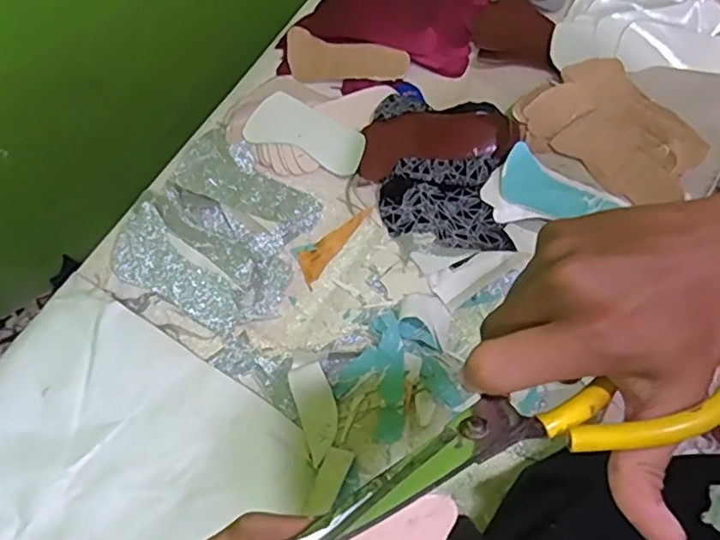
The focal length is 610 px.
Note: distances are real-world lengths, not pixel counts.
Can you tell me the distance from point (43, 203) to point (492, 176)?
1010mm

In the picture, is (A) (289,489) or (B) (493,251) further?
(B) (493,251)

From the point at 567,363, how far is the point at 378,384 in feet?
1.52

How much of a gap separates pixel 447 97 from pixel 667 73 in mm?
301

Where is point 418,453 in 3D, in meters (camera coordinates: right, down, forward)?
(0.023, 0.073, 0.244)

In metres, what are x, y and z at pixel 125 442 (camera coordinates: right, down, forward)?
(-0.254, 0.187, 0.667)

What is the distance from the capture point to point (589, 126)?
77.8 cm

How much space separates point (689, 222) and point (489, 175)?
1.661ft

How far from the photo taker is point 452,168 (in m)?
0.76

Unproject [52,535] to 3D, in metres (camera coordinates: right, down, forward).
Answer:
(-0.318, 0.274, 0.635)

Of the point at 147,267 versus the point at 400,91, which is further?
the point at 400,91

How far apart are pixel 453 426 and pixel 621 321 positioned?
0.08 meters

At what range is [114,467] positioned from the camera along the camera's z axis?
659 mm

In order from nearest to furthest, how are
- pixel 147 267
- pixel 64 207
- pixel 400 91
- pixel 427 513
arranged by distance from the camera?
pixel 427 513
pixel 147 267
pixel 400 91
pixel 64 207

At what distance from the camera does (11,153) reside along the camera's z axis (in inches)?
45.39

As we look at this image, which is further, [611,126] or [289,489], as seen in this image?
[611,126]

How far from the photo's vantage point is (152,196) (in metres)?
0.75

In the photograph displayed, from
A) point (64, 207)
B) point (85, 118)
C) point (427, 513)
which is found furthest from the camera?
point (64, 207)

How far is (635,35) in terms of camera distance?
2.677 feet

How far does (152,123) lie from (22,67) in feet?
0.95

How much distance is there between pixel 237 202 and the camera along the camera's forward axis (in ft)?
2.50

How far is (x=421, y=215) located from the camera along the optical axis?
75.1 cm

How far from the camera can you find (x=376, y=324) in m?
0.71
